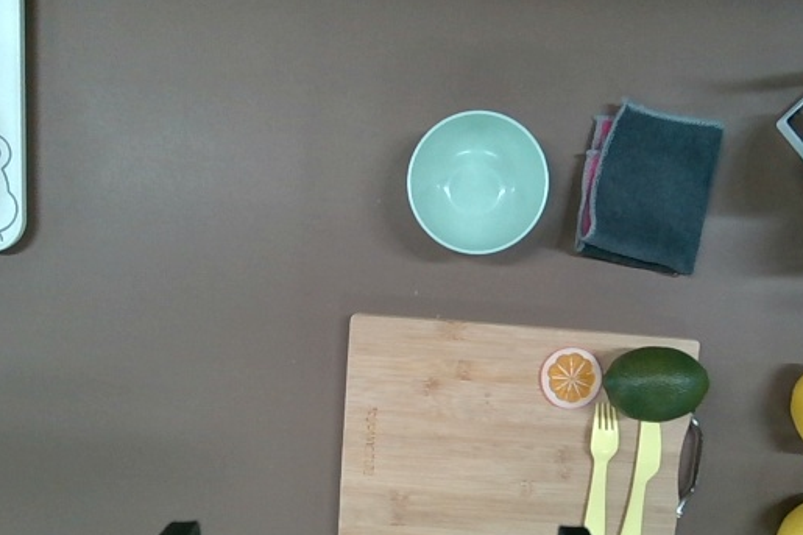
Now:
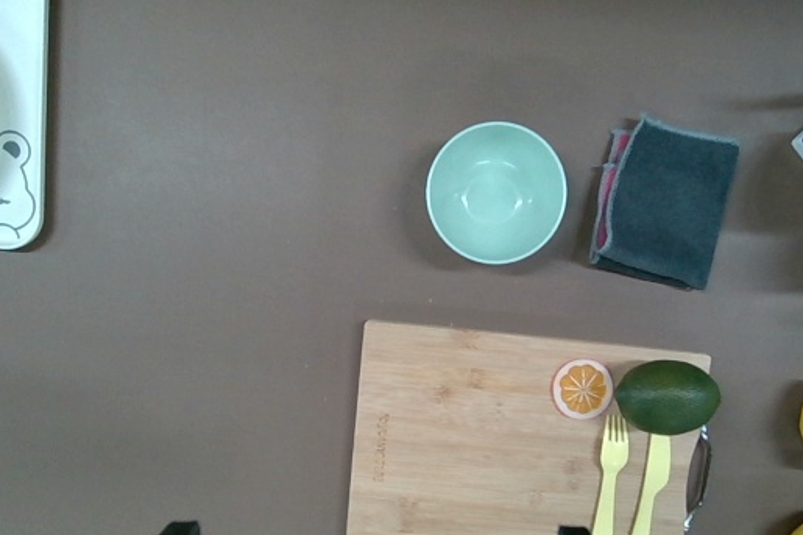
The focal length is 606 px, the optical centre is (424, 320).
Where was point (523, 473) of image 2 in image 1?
[513, 463]
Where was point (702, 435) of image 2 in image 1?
[692, 422]
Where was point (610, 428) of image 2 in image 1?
[599, 416]
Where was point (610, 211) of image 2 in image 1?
[594, 198]
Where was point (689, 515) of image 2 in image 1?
[682, 502]
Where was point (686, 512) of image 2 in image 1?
[679, 499]
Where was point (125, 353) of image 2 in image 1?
[112, 353]
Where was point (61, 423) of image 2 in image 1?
[51, 424]
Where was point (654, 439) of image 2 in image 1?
[643, 426]
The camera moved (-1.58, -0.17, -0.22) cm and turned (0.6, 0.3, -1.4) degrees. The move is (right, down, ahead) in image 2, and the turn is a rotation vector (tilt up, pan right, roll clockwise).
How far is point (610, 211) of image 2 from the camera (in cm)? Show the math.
Match in image 1: (594, 198)
Lens distortion: small
Corrected for the turn = (594, 198) rotated by (-0.6, -0.3, 1.4) degrees = (593, 209)
Disparity in x = 593 - 610 = -17 px
Pixels from centre = 593 - 424 = 169 px
Depth = (focal length · move right - pixels from centre · move ahead) / disparity = (606 · (-1.58) - 169 · (-0.22)) / (-17) = (-957.48 - (-37.18)) / (-17) = -920.3 / (-17) = 54.1 cm
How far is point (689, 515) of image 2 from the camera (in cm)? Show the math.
Match in image 1: (682, 502)
Lens distortion: small
Corrected for the turn = (682, 502) rotated by (-0.6, -0.3, 1.4) degrees = (674, 515)
Disparity in x = 674 - 689 = -15 px
Pixels from centre = 674 - 424 = 250 px
Depth = (focal length · move right - pixels from centre · move ahead) / disparity = (606 · (-1.58) - 250 · (-0.22)) / (-15) = (-957.48 - (-55)) / (-15) = -902.48 / (-15) = 60.2 cm
